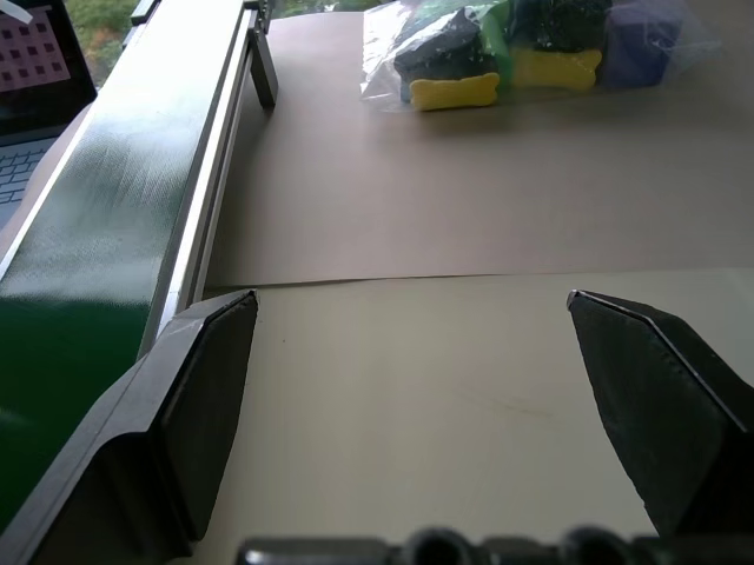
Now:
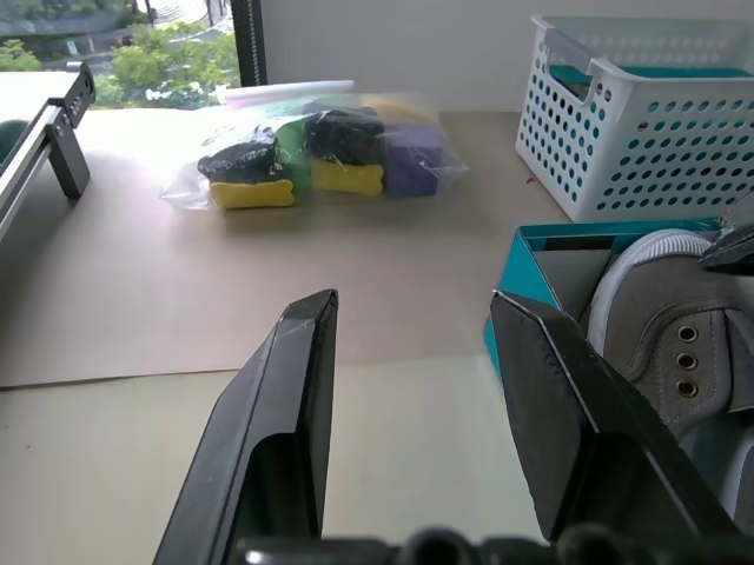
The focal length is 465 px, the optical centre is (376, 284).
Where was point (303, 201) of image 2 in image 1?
[505, 99]
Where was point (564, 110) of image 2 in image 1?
out of view
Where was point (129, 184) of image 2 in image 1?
[318, 90]
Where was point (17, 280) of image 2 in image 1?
[237, 188]
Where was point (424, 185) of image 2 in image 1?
[650, 72]
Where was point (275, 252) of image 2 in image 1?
[481, 155]
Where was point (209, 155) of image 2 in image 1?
[412, 49]
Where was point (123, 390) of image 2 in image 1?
[354, 293]
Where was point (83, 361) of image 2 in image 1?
[311, 264]
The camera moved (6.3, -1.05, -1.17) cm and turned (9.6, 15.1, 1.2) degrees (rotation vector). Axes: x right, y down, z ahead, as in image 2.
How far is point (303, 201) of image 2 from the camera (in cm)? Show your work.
Same point in image 1: (505, 99)
Lens distortion: small
Without the rotation = (505, 99) rotated by (-9.6, -15.1, -1.2) degrees = (373, 188)
Shift in x = 373 − 303 = 70 px
Pixels from centre = 373 − 376 = -3 px
Depth = (focal length × move right − pixels from centre × move ahead) / shift = (465 × 6.3 − (-3) × (-1.17)) / 70 = (2929.5 − 3.51) / 70 = 2925.99 / 70 = 41.8 cm
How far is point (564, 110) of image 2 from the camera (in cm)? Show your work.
Same point in image 1: out of view, so can't triangulate
Depth ≈ 39.5 cm
